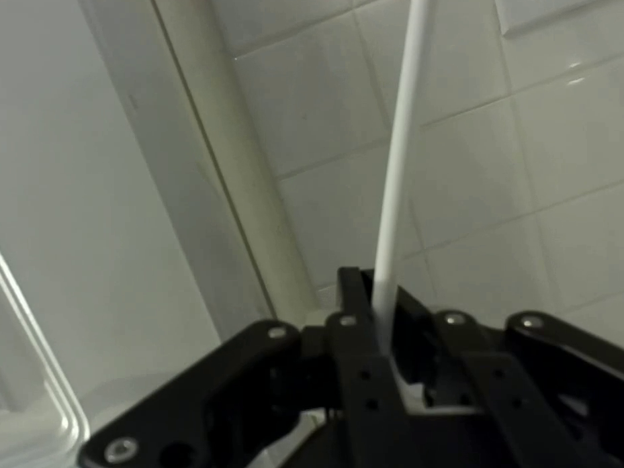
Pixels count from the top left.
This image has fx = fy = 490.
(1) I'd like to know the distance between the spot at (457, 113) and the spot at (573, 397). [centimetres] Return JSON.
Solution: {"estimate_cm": 35.8}
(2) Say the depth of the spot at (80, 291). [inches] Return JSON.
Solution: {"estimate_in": 5.2}
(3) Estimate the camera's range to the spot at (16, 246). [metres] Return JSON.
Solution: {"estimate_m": 0.127}
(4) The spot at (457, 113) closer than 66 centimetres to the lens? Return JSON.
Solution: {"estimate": true}
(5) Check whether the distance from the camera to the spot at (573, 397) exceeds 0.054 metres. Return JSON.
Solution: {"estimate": true}
